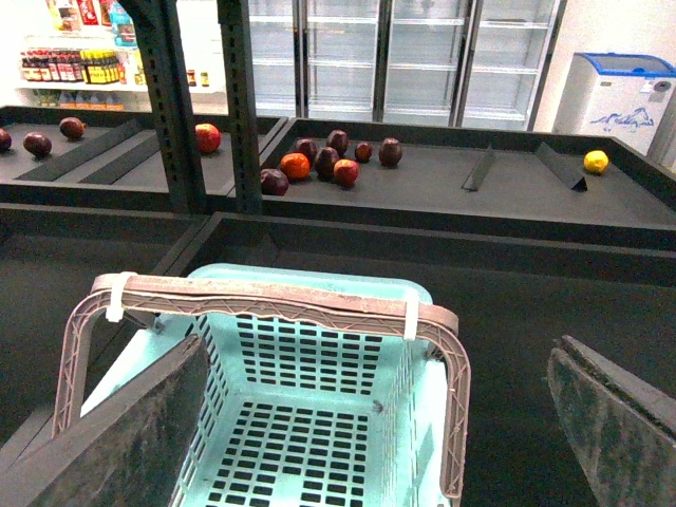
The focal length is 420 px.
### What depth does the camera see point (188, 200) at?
About 0.897 m

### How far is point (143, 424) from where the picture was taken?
About 0.074 m

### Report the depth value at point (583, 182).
About 1.238 m

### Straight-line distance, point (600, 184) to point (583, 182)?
About 0.091 m

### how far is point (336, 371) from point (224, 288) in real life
About 0.304 m

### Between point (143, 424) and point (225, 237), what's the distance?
About 0.843 m

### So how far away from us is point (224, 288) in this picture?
About 0.294 m

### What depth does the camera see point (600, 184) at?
About 1.284 m

